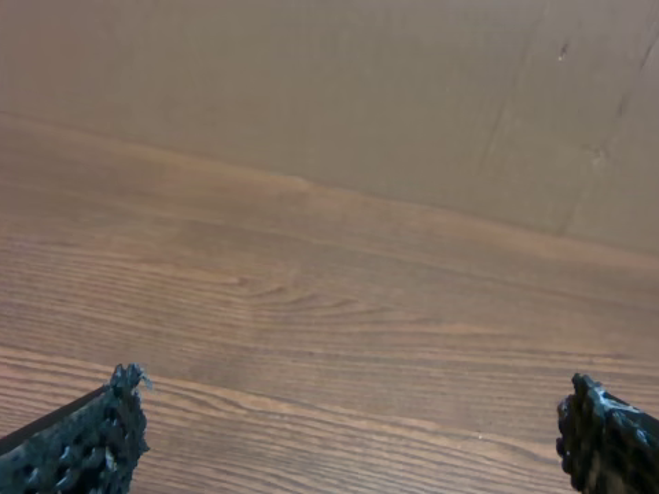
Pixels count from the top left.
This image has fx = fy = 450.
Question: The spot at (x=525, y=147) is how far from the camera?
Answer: 0.573 metres from the camera.

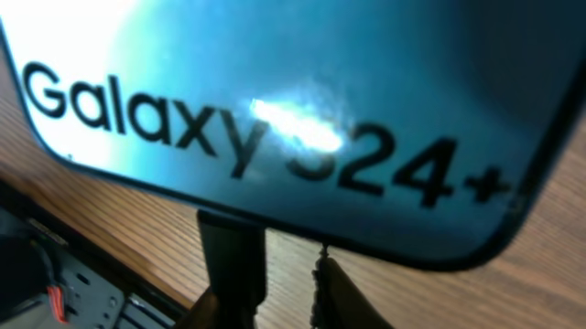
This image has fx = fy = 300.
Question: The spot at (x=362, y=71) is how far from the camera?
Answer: 0.032 metres from the camera.

